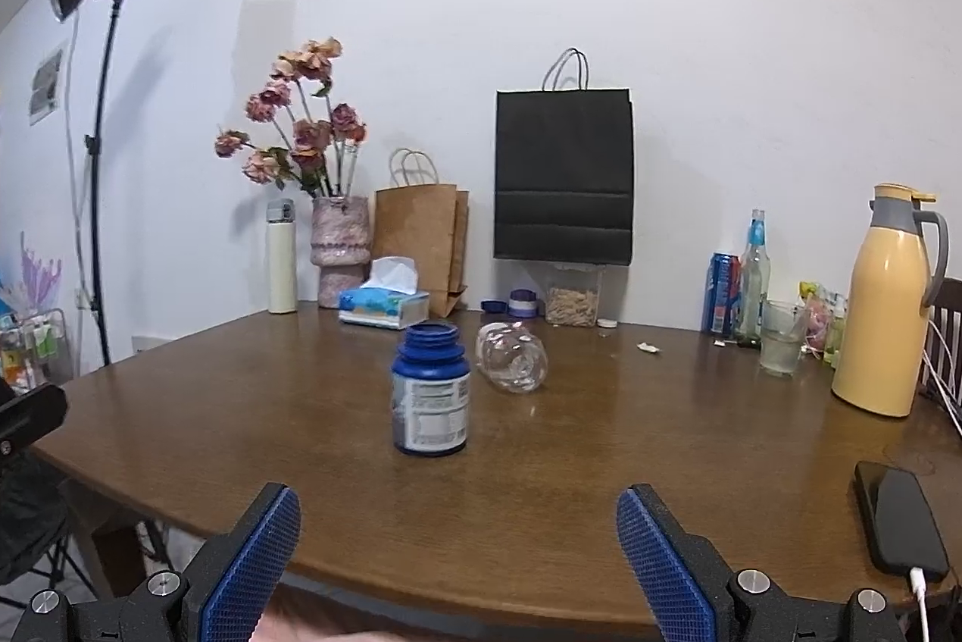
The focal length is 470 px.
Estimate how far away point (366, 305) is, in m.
0.796
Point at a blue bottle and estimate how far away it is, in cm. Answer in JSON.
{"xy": [429, 372], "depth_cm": 35.4}
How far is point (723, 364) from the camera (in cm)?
64.3
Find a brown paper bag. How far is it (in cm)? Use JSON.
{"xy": [417, 221], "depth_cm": 91.0}
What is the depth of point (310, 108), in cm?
95.3
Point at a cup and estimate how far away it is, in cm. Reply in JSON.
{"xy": [783, 321], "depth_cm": 57.7}
